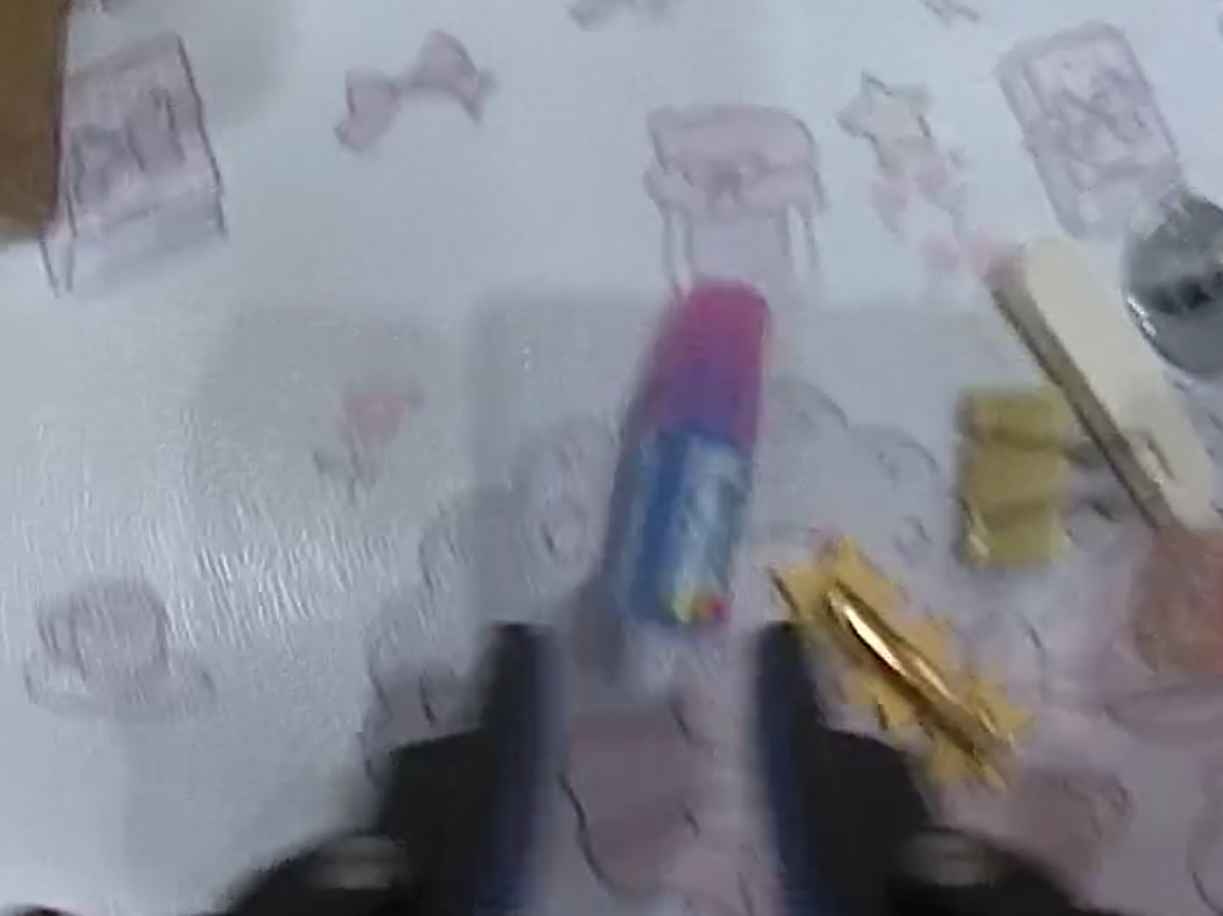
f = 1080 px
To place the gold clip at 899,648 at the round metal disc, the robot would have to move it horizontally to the right in the image.
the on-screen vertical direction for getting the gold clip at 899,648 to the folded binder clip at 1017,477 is up
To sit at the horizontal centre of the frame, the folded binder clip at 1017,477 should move left.
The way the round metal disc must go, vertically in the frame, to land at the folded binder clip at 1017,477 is down.
